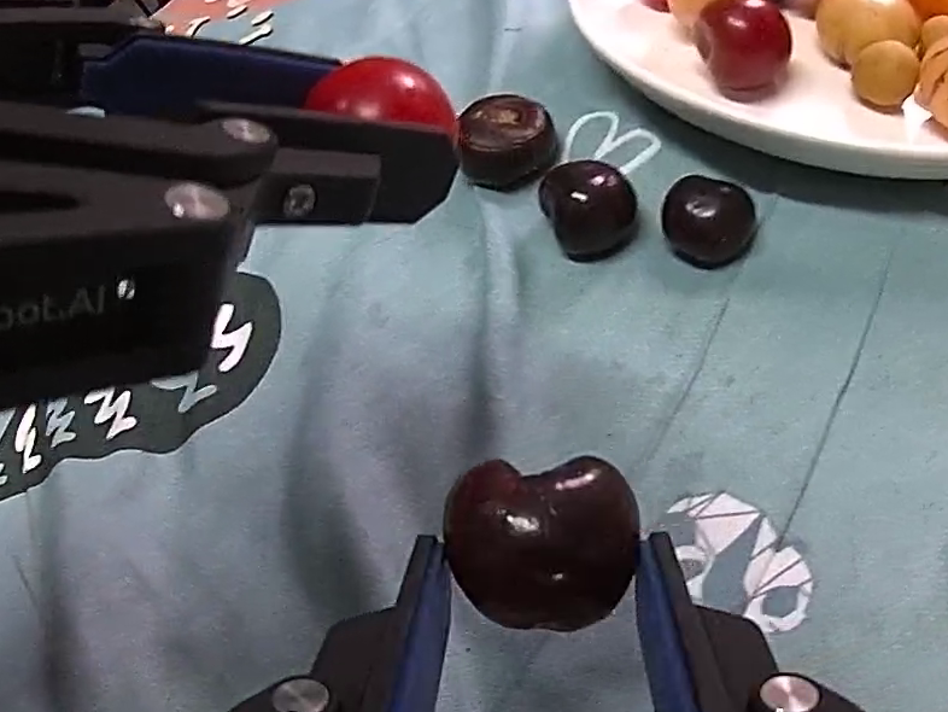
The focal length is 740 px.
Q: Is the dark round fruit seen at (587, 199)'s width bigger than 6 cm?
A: nope
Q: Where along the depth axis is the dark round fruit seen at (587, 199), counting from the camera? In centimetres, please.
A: about 24 cm
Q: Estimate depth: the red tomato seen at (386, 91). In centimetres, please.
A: about 13 cm
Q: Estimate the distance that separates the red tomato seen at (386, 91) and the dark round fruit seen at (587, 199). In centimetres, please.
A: about 12 cm
